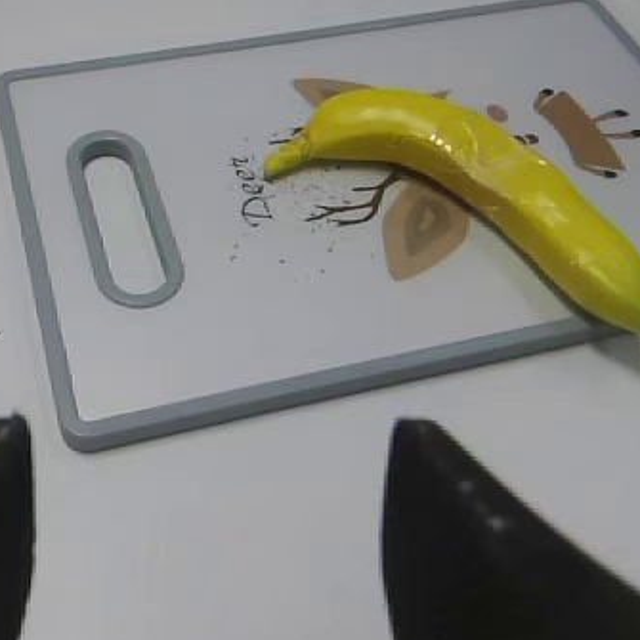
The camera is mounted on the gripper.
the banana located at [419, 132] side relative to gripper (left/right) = right
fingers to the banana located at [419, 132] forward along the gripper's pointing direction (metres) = 0.34
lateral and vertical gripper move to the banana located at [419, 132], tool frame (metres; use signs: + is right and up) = [0.10, -0.04]
